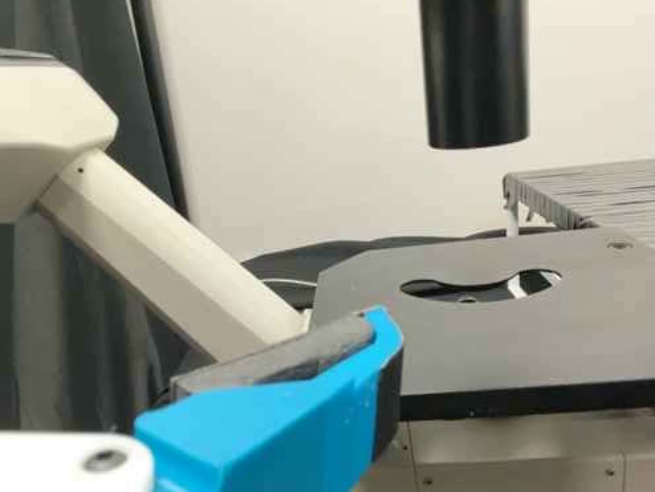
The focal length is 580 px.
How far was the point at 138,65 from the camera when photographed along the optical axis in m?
1.07

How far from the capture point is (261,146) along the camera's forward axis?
1.11 meters

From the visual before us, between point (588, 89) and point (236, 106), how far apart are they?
0.61 m

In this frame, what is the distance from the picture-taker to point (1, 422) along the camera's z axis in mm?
904

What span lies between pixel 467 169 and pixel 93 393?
774mm

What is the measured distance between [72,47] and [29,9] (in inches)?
3.59

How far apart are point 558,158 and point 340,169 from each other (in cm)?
38.6

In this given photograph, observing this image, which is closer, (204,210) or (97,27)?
(97,27)

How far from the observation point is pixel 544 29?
0.95 meters

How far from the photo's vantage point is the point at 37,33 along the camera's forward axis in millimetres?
919

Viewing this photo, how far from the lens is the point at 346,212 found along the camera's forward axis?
1127 mm

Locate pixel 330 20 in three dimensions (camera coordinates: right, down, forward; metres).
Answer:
(0.006, -0.398, 1.028)

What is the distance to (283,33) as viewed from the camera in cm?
104.7

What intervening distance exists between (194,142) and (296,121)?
209 mm

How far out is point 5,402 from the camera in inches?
35.70

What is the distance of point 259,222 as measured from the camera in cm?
116.1

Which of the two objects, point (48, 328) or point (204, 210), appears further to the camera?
point (204, 210)

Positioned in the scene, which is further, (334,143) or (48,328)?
(334,143)

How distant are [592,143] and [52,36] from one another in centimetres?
91.1

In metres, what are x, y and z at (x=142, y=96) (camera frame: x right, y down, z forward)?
(-0.347, -0.282, 1.087)

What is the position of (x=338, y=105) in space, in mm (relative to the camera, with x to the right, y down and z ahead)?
(21, -260, 1070)
